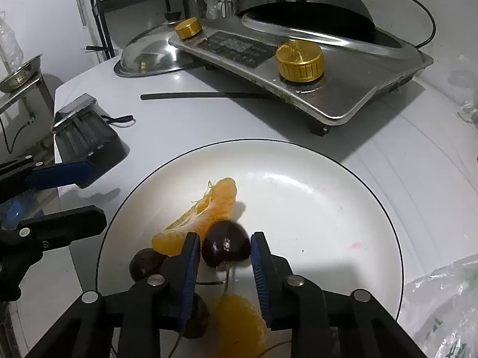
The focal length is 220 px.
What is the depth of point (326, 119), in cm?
14.1
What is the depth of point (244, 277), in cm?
12.9
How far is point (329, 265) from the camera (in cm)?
12.7
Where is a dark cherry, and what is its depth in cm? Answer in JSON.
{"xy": [227, 242], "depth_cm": 11.8}
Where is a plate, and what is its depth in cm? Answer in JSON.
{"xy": [319, 218], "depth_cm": 14.7}
